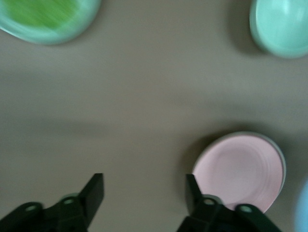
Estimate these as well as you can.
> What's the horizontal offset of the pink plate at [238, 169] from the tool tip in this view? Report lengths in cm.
17.8 centimeters right
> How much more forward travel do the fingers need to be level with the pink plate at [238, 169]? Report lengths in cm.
Approx. 20.7 centimeters
